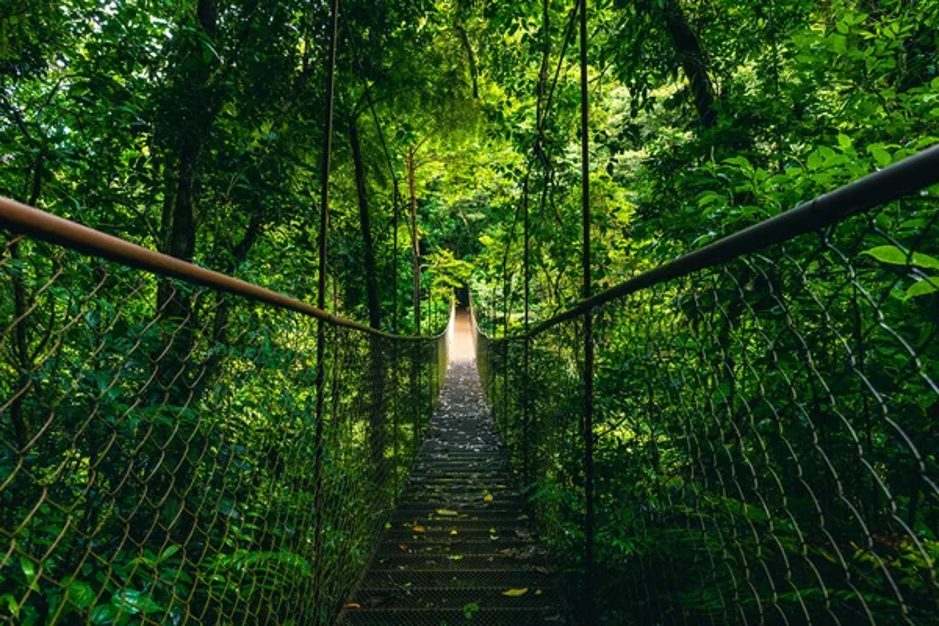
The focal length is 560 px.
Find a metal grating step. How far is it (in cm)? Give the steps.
Position in the image: (453, 598)
Edges: (351, 598), (557, 598)
Apparent span = 557 - 351 = 206 px
Physical span ~ 80.0 cm
Depth = focal length * physical span / apparent span = 560 * 80.0 / 206 = 217.5 cm
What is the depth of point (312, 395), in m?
1.722
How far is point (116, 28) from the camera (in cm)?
214.1
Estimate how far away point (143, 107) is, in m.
2.294
